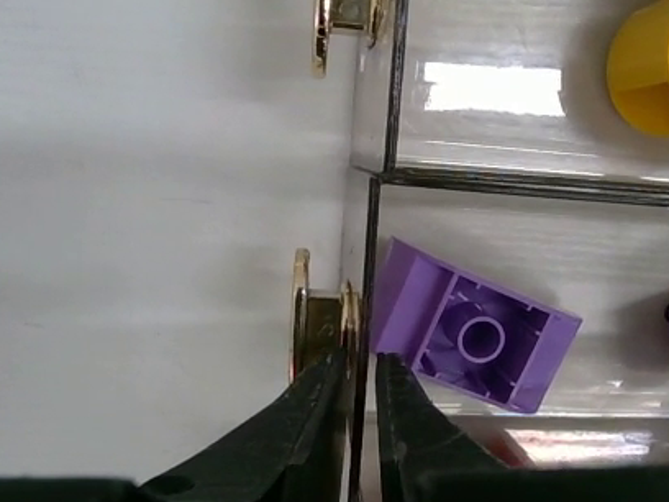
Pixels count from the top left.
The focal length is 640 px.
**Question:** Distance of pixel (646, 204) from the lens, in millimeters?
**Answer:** 191 mm.

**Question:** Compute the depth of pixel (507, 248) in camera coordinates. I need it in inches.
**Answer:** 7.5 in.

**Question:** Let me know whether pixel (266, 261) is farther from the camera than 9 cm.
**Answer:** Yes.

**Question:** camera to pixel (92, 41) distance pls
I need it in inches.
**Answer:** 6.9 in.

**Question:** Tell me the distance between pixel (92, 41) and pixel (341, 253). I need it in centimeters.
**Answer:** 8.6 cm.

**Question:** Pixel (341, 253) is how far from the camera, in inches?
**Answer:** 7.4 in.

